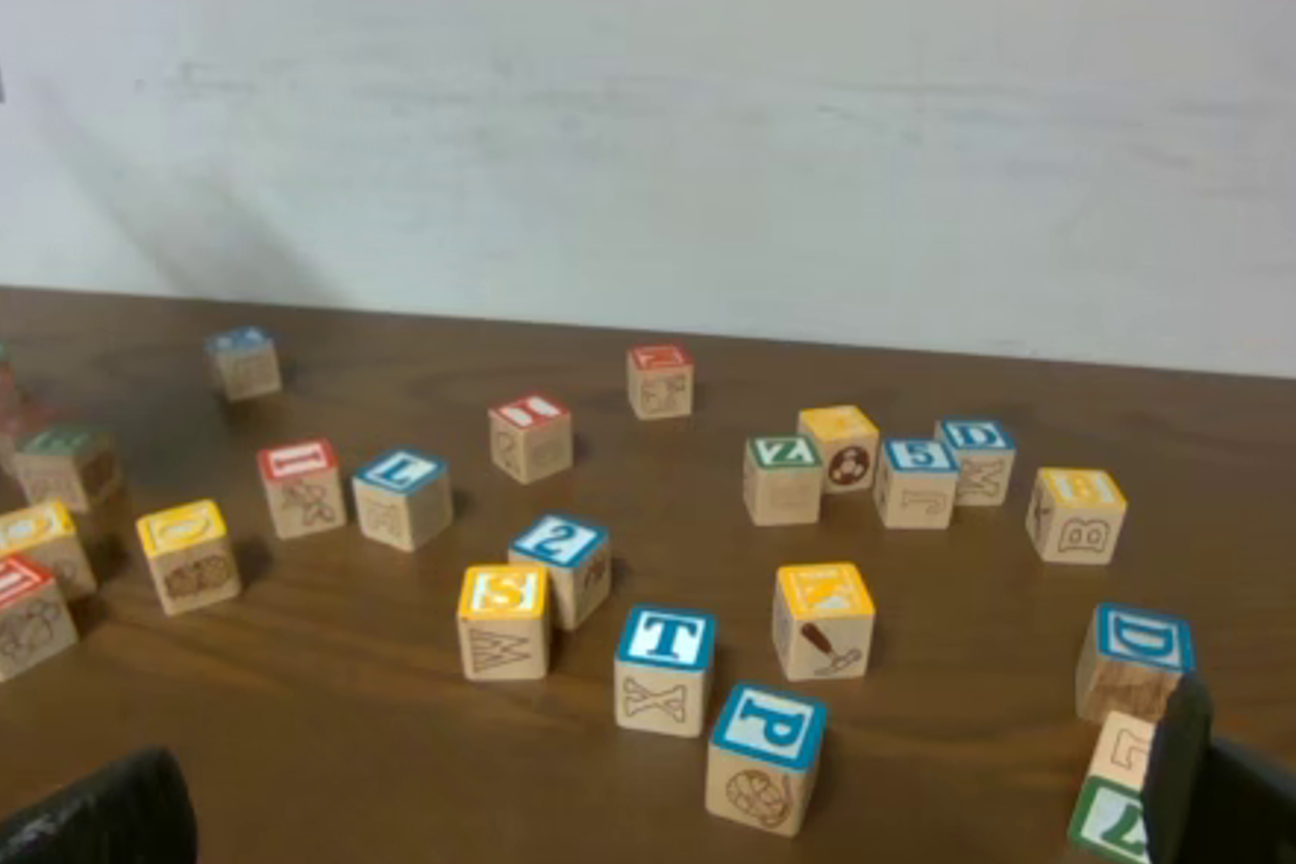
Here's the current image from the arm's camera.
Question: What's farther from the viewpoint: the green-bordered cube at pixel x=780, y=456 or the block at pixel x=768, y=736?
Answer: The green-bordered cube.

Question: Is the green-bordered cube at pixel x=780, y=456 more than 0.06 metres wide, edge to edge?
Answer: Nope.

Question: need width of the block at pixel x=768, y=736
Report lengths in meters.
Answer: Around 0.031 metres.

